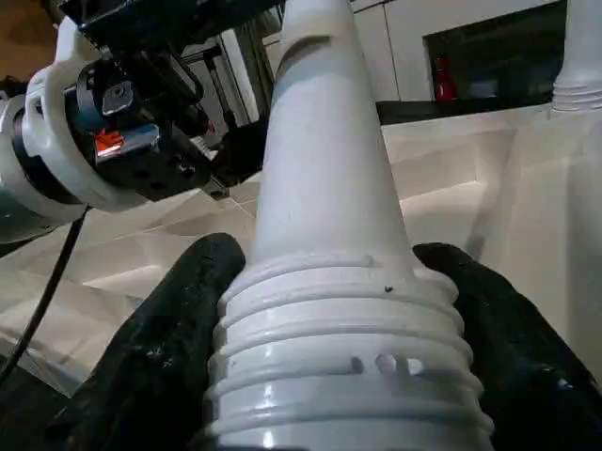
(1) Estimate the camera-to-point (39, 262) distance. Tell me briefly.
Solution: Point (39, 262) lies at roughly 375 mm from the camera.
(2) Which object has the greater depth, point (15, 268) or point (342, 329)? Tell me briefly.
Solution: Of the pair point (15, 268) and point (342, 329), the one farther out is point (15, 268).
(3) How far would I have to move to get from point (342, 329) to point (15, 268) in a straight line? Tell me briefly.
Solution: The distance separating point (342, 329) and point (15, 268) is roughly 424 mm.
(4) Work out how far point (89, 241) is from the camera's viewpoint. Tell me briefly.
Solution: The z-distance from the camera to point (89, 241) is 391 mm.
